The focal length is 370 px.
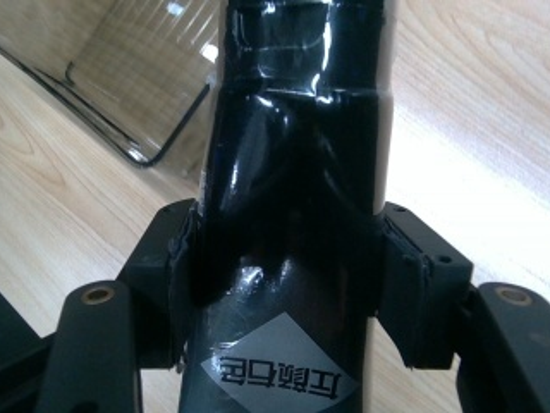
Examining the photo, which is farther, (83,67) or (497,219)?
(83,67)

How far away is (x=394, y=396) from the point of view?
21.4 cm

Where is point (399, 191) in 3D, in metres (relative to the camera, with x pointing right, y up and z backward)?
(0.072, 0.009, -0.223)

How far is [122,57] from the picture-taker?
0.267 m

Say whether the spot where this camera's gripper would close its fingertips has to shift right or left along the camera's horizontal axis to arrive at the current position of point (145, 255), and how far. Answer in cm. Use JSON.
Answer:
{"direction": "left", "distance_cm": 2.6}

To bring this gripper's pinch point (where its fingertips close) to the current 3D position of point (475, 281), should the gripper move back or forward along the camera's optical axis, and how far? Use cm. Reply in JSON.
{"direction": "forward", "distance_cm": 9.9}

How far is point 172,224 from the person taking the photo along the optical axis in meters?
0.084

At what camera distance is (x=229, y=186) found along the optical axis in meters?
0.078

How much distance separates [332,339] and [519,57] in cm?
21.6

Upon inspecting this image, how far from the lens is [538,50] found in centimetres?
21.5

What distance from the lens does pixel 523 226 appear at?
209 mm

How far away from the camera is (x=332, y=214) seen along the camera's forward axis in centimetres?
7.8

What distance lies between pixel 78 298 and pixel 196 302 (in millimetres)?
26

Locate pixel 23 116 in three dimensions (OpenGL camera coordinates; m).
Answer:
(-0.200, 0.072, -0.282)

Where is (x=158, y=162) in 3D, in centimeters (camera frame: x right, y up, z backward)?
(-8.1, 3.0, -25.5)

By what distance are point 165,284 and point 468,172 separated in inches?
7.83

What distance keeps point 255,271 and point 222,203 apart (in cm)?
1.6

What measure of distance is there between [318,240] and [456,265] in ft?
0.084

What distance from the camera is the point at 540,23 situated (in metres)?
0.216

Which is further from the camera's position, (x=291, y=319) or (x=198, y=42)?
(x=198, y=42)

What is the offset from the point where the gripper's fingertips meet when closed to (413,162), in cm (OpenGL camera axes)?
(7.9, 3.2, -11.0)

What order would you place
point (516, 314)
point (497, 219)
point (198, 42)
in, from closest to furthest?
point (516, 314) → point (497, 219) → point (198, 42)

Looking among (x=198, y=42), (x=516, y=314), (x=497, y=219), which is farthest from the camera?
(x=198, y=42)

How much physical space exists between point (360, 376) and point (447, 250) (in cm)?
3.2

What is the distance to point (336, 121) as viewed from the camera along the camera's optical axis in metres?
0.075

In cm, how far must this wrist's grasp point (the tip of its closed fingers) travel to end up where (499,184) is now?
15.9
